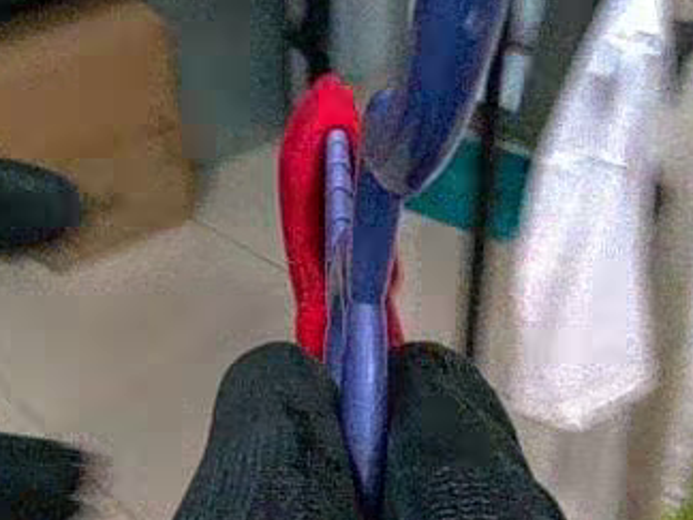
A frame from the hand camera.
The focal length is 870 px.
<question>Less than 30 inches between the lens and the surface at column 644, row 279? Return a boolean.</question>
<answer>True</answer>
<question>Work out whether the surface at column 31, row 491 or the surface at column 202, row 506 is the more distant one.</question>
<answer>The surface at column 31, row 491 is more distant.</answer>
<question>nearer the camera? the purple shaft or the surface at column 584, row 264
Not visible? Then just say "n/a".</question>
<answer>Going with the purple shaft.</answer>
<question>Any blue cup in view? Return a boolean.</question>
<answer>False</answer>
